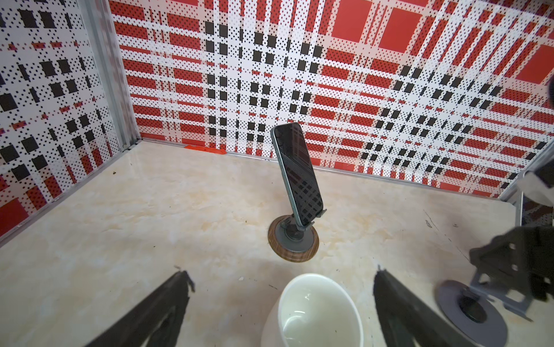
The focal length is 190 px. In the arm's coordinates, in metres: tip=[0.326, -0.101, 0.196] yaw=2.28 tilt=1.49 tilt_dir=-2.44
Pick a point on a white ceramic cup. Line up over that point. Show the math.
White ceramic cup: pixel (314, 317)
Where the gripper would land: below the picture
Gap right in the picture ≈ 0.071 m
Gap up in the picture ≈ 0.059 m
Picture right, in the arm's axes = (cos(yaw), sin(yaw)) = (cos(2.28), sin(2.28)) = (-0.651, 0.759)
Picture up, in the arm's axes = (-sin(yaw), cos(yaw)) = (-0.759, -0.651)
Move = gap right × picture right + gap up × picture up = 0.071 × (-0.651, 0.759) + 0.059 × (-0.759, -0.651) = (-0.091, 0.015) m
Goal = tip + move = (0.326, -0.101) + (-0.091, 0.015) = (0.235, -0.086) m
Length of the move = √((-0.091)² + 0.015²) = 0.092 m
Lined up before moving (within 0.02 m)? 0.092 ≥ 0.02, so no
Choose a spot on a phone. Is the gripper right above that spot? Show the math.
Phone: pixel (287, 135)
Where the gripper would land: below the picture
Gap right in the picture ≈ 0.014 m
Gap up in the picture ≈ 0.222 m
Picture right, in the arm's axes = (cos(yaw), sin(yaw)) = (cos(2.28), sin(2.28)) = (-0.651, 0.759)
Picture up, in the arm's axes = (-sin(yaw), cos(yaw)) = (-0.759, -0.651)
Move = gap right × picture right + gap up × picture up = 0.014 × (-0.651, 0.759) + 0.222 × (-0.759, -0.651) = (-0.178, -0.134) m
Goal = tip + move = (0.326, -0.101) + (-0.178, -0.134) = (0.148, -0.235) m
Length of the move = √((-0.178)² + (-0.134)²) = 0.223 m
Lined up (within 0.02 m)? 0.223 ≥ 0.02, so no
